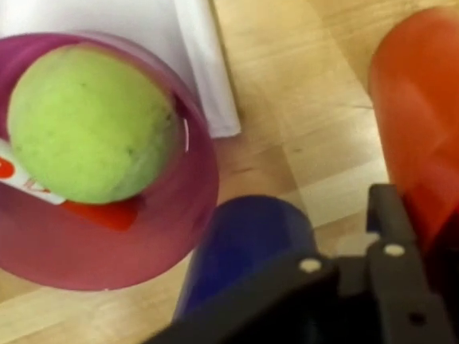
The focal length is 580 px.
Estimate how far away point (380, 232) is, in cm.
14.3
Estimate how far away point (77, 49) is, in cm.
21.6
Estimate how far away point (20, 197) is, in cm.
26.8
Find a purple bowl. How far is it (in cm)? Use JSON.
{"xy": [47, 245], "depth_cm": 26.9}
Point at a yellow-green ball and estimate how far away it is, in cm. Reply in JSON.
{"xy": [93, 123], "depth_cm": 20.6}
